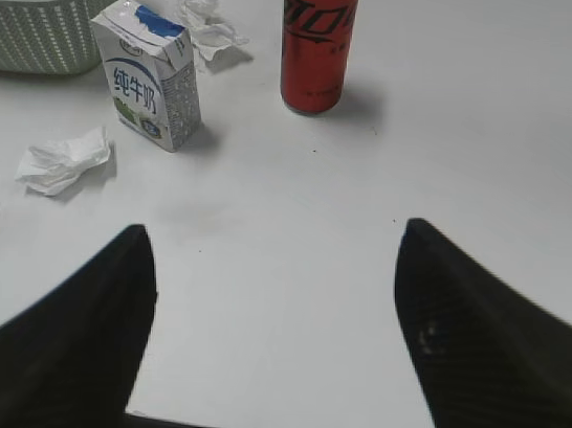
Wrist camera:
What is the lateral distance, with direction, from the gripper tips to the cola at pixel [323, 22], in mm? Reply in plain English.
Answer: The left/right gap between the gripper fingers and the cola at pixel [323, 22] measures 38 mm right.
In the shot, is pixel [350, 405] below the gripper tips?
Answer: Yes.
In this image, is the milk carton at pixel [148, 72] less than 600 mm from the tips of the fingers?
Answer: Yes
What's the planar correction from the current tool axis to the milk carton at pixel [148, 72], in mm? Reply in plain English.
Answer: The sideways and vertical offset from the gripper's axis to the milk carton at pixel [148, 72] is 89 mm left and 24 mm down.
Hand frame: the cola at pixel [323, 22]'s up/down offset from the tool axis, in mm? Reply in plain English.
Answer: According to the wrist camera, the cola at pixel [323, 22] sits relative to the claw's center line at 8 mm up.
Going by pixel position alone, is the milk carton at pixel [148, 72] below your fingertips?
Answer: No.
